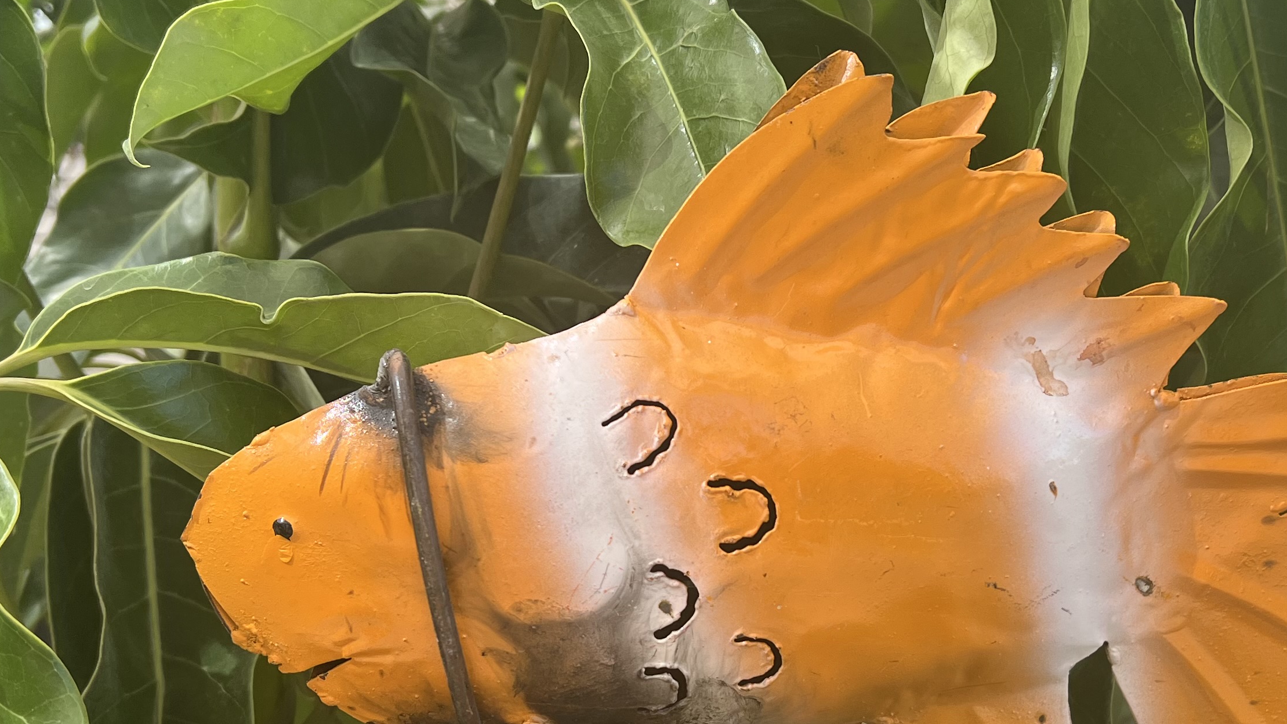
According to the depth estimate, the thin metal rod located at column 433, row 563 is 0.363 meters from the camera.
